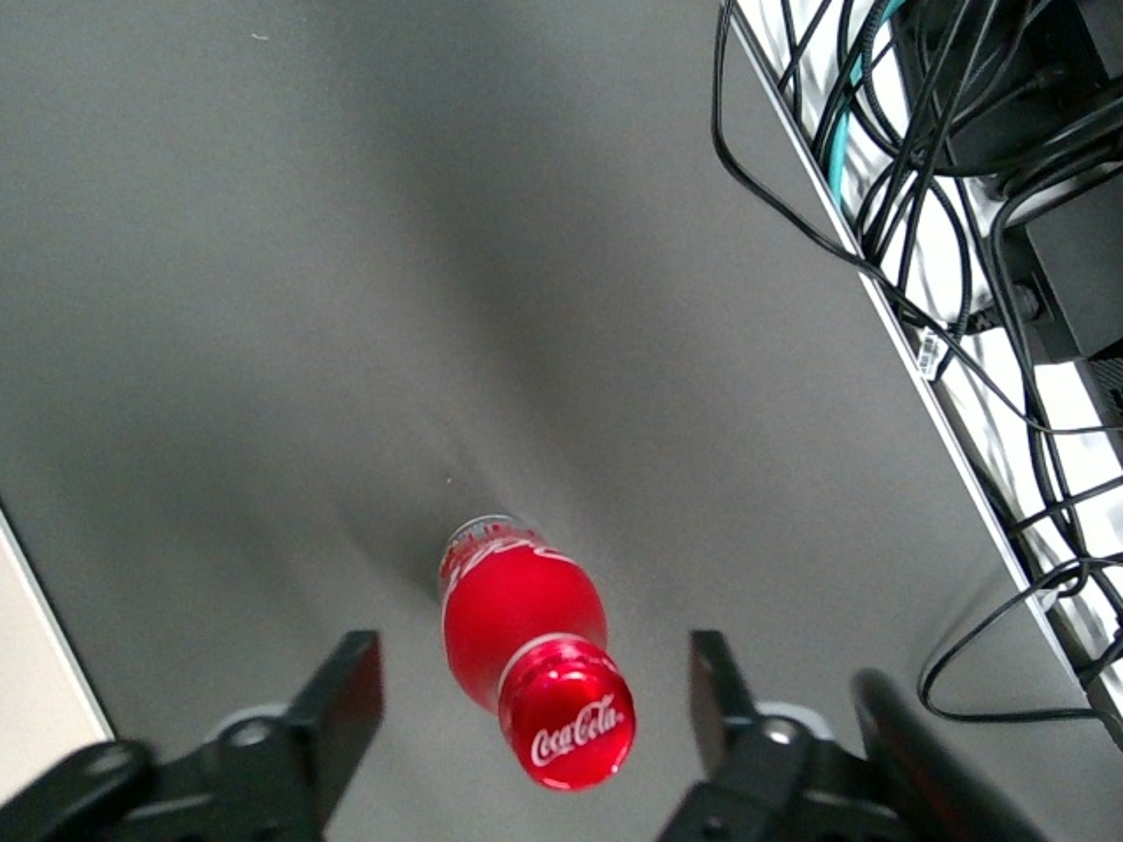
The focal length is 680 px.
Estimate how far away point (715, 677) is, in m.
0.119
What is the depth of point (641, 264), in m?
0.328
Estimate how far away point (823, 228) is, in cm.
35.2
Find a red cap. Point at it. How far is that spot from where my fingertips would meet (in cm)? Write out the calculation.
Where the fingertips would meet: pixel (527, 654), depth ≈ 15.5 cm
Red cap: pixel (567, 714), depth ≈ 13.5 cm
Forward = object depth - fingertip depth = 13.5 - 15.5 = -2.0 cm
Right of the fingertips ≈ 0.9 cm
Down from the fingertips ≈ 0.5 cm
Straight-line distance = √(forward² + right² + down²) = √((-2.0)² + 0.9² + 0.5²) = 2.2 cm
